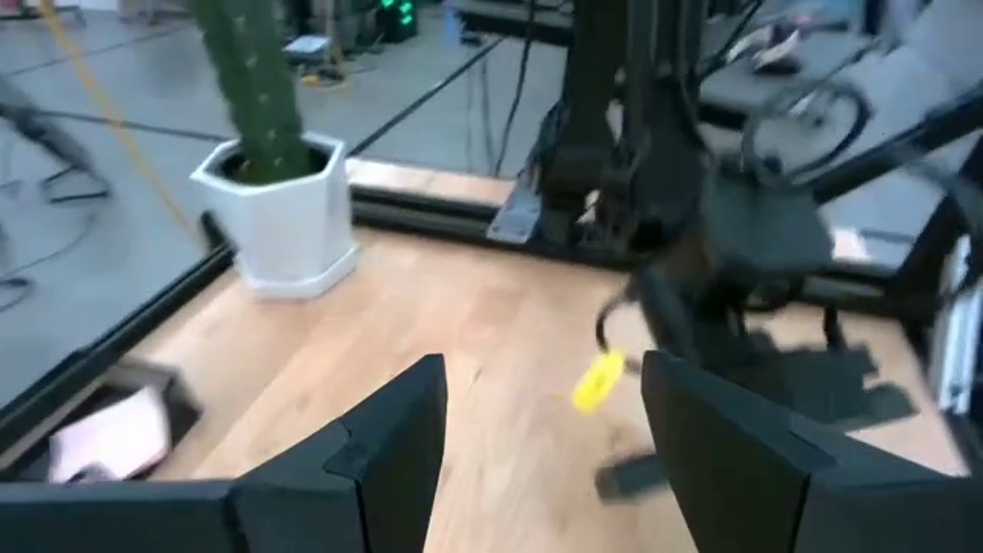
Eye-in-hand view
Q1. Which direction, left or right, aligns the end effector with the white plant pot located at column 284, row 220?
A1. left

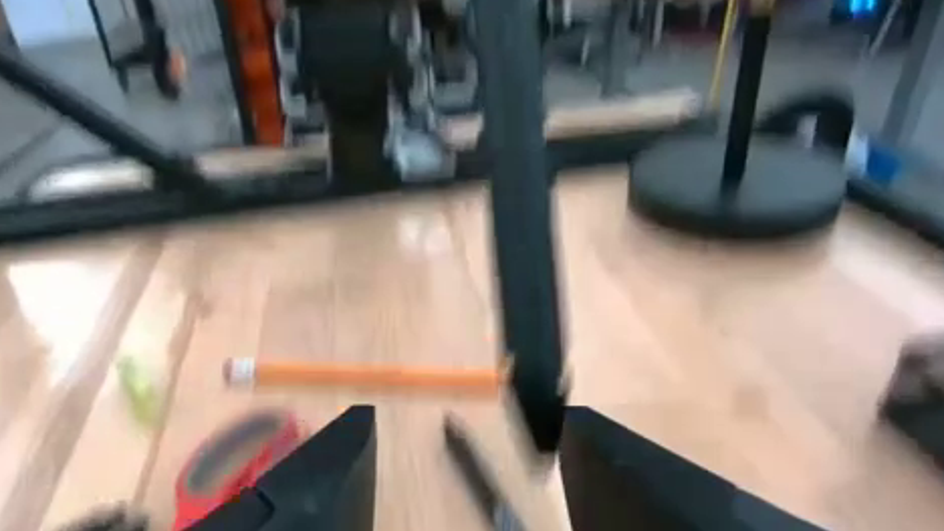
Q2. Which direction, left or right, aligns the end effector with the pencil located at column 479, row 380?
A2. right

